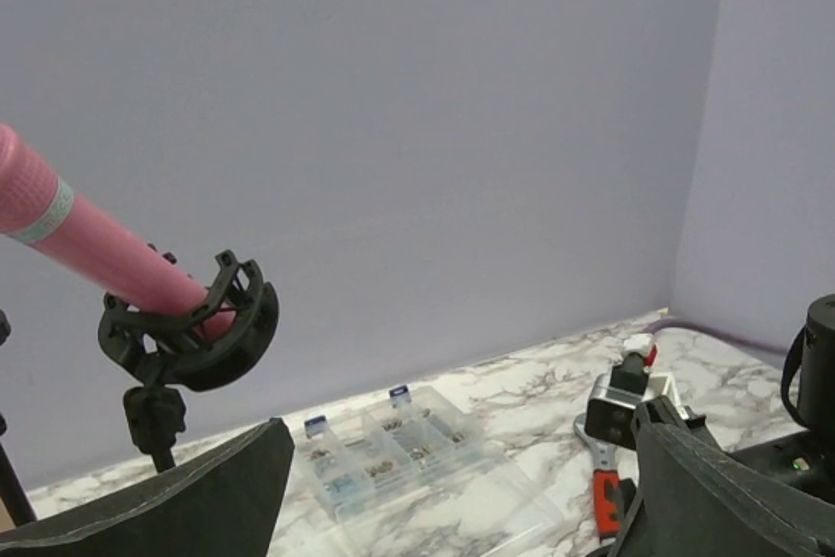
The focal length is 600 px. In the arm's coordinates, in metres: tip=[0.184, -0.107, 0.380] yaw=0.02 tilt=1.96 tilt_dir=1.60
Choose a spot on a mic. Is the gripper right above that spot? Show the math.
Mic: pixel (46, 216)
Going straight down, the gripper lands: below the picture
Gap right in the picture ≈ -0.199 m
Gap up in the picture ≈ 0.150 m
Picture right, in the arm's axes = (cos(yaw), sin(yaw)) = (cos(0.02), sin(0.02)) = (1.000, 0.020)
Picture up, in the arm's axes = (-sin(yaw), cos(yaw)) = (-0.020, 1.000)
Move = gap right · picture right + gap up · picture up = -0.199 · (1.000, 0.020) + 0.150 · (-0.020, 1.000) = (-0.202, 0.146) m
Target = tip + move = (0.184, -0.107) + (-0.202, 0.146) = (-0.018, 0.039) m
Distance to move = √((-0.202)² + 0.146²) = 0.249 m
Lined up (within 0.02 m)? 0.249 ≥ 0.02, so no
